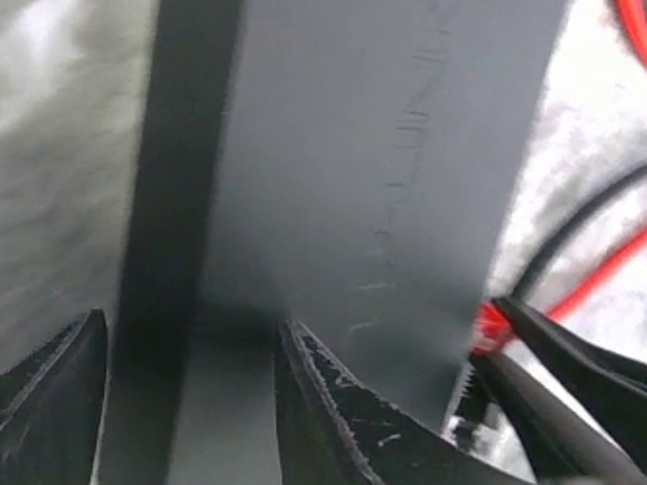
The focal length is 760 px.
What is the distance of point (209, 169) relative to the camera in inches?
5.10

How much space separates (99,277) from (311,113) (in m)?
0.05

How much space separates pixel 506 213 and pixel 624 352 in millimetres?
222

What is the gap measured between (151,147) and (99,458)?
0.07 m

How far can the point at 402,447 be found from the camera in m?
0.09

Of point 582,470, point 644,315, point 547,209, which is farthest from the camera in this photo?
point 644,315

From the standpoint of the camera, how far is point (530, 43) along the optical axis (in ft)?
0.58

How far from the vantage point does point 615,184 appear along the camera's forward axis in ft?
0.99

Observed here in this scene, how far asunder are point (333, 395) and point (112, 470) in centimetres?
7.9

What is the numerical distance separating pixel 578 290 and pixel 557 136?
3.17 inches

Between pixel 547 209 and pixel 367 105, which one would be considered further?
pixel 547 209

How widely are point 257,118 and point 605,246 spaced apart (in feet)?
0.75

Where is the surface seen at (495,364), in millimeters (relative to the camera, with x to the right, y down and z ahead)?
(51, 37, 237)

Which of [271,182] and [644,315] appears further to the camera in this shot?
[644,315]

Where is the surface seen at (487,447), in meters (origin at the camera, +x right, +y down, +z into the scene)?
(0.057, 0.073, 0.278)

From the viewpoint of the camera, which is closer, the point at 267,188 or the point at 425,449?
the point at 425,449

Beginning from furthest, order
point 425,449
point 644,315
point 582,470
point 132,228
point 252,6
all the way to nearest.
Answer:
point 644,315 > point 582,470 > point 132,228 > point 252,6 > point 425,449

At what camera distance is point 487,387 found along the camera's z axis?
0.776 ft

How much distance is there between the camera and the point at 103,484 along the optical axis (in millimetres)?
163

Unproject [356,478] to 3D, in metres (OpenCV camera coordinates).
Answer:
(0.003, 0.023, 0.075)

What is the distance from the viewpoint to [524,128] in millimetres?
189

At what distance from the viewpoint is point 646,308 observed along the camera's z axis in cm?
38.3

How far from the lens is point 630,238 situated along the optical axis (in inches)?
13.26
